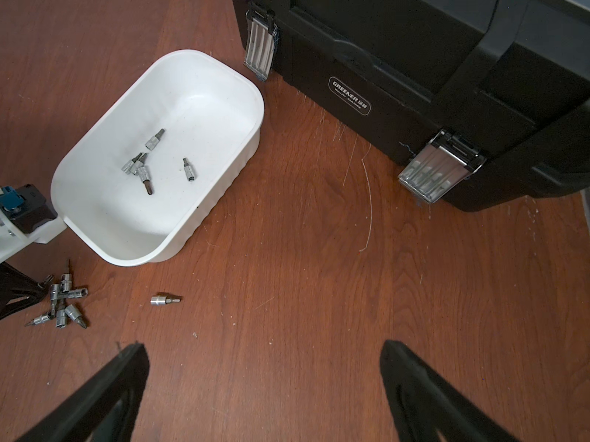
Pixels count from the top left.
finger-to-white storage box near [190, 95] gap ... 36.9 cm
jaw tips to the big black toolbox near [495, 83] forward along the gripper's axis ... 14.0 cm
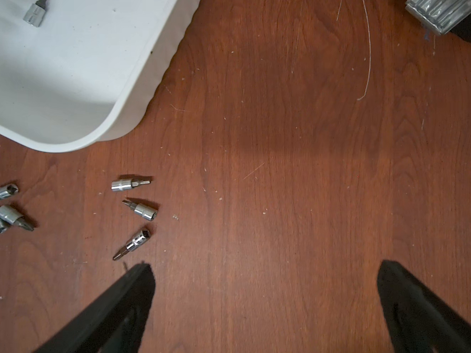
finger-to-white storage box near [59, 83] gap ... 26.1 cm
